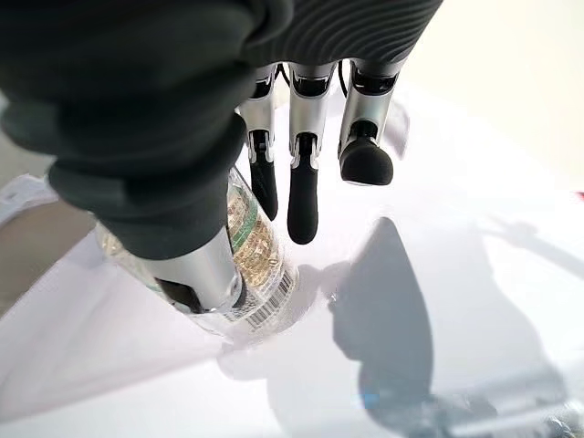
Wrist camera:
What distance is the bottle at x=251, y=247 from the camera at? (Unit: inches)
4.2 inches
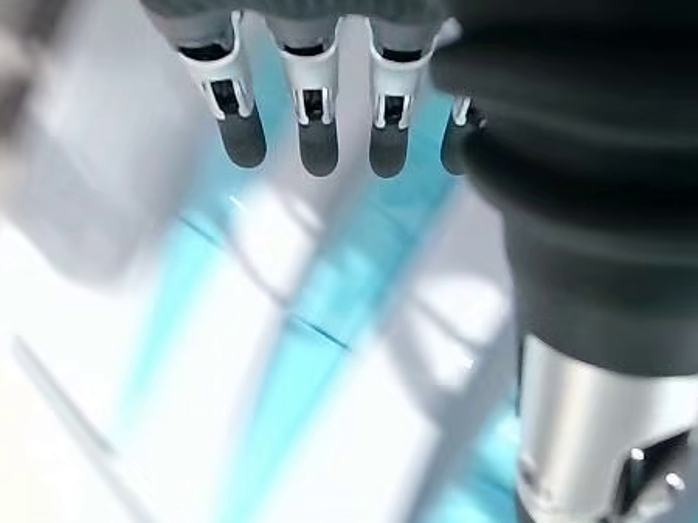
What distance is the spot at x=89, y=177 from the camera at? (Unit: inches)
12.1 inches
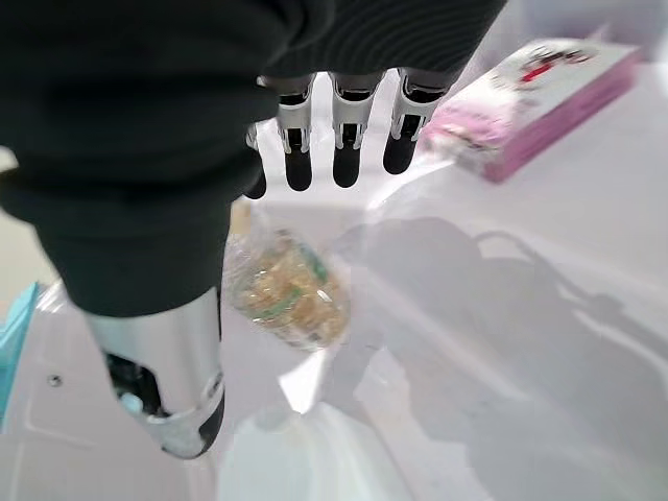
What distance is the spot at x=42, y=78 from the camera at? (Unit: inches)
1.5 inches
